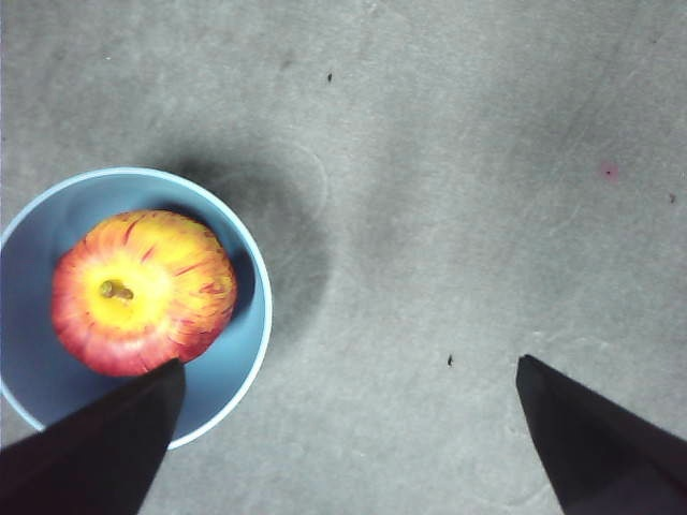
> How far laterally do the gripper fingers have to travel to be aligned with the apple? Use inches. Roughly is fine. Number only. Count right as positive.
-3
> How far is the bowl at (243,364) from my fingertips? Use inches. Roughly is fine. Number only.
4
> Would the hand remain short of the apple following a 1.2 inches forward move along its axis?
yes
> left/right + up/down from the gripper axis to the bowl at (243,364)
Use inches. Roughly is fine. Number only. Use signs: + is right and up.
[-2, -2]
